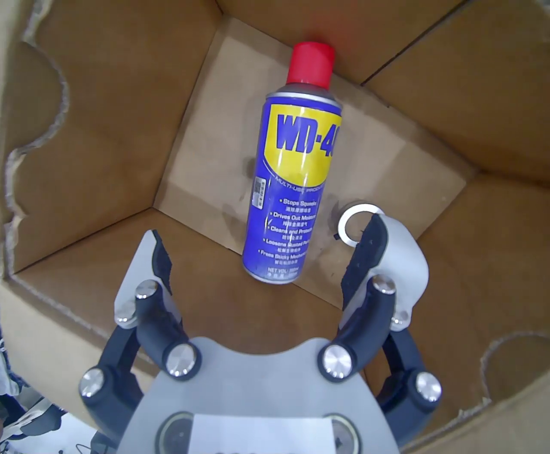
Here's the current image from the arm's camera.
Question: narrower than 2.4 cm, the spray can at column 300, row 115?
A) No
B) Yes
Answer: A)

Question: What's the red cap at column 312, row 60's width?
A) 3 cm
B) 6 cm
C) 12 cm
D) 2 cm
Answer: A)

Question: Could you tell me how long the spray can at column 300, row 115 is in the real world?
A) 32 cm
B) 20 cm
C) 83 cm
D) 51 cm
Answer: B)

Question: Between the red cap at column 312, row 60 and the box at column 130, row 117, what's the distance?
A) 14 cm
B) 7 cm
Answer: A)

